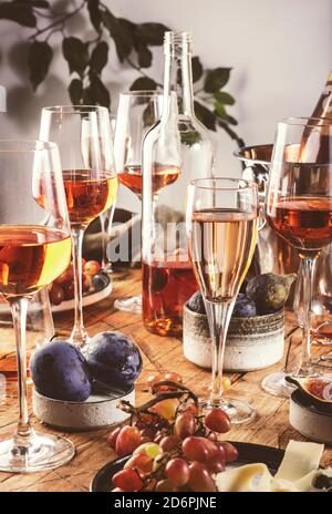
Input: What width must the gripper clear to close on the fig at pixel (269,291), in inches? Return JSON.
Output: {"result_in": 1.7}
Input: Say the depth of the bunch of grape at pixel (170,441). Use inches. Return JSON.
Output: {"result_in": 36.8}
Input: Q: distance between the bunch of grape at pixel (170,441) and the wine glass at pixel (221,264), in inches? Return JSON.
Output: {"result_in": 6.9}
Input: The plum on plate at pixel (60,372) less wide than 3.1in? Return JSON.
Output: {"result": true}
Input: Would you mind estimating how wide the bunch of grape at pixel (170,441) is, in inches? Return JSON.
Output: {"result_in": 3.6}
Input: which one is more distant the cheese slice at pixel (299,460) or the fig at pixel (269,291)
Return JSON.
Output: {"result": "fig"}
